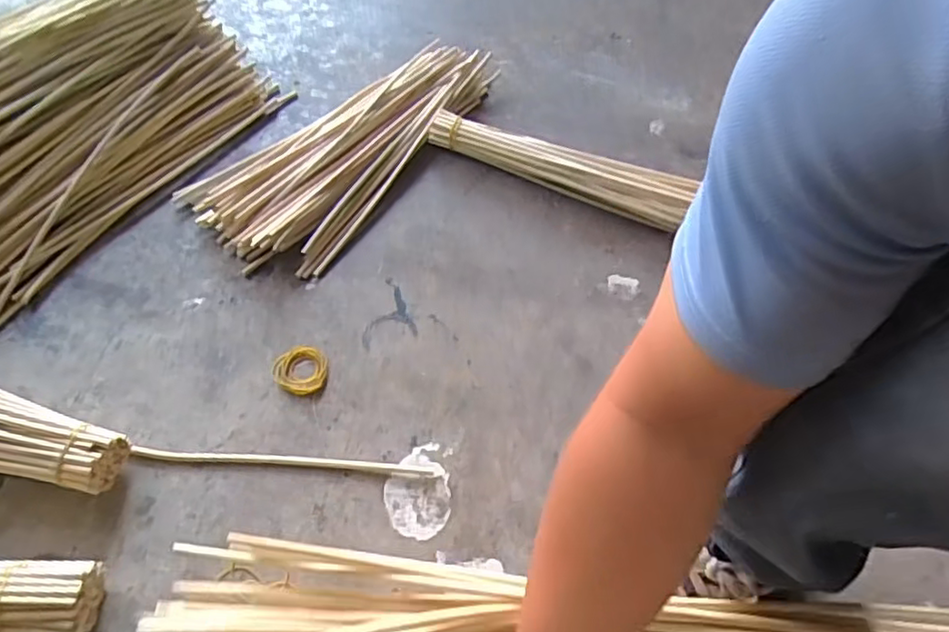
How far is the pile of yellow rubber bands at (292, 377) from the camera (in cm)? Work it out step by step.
Opposite edges: (272, 371), (328, 371)
Real span ≈ 5.8 cm
Span in the image = 328 - 272 = 56 px
Focal length ≈ 610 px
Depth = focal length * real span / span in the image = 610 * 5.8 / 56 = 63.2 cm
